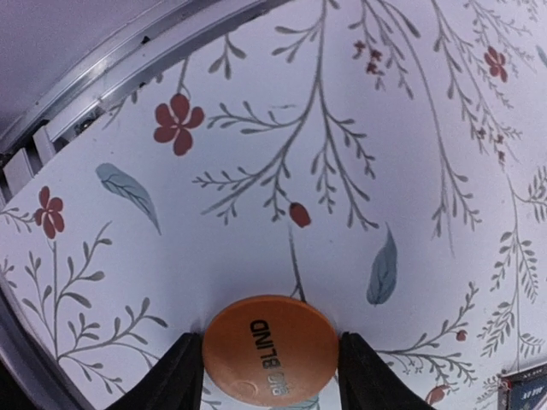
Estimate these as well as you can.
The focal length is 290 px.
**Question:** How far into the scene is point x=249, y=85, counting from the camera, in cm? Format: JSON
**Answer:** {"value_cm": 8.6}

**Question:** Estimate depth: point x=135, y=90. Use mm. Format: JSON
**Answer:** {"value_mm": 87}

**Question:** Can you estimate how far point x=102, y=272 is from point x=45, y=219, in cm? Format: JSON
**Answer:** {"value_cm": 3.3}

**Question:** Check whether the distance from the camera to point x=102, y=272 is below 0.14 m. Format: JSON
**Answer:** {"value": true}

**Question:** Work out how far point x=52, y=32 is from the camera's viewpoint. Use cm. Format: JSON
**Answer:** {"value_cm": 10.8}

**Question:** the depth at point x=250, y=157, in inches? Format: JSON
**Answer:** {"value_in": 3.5}

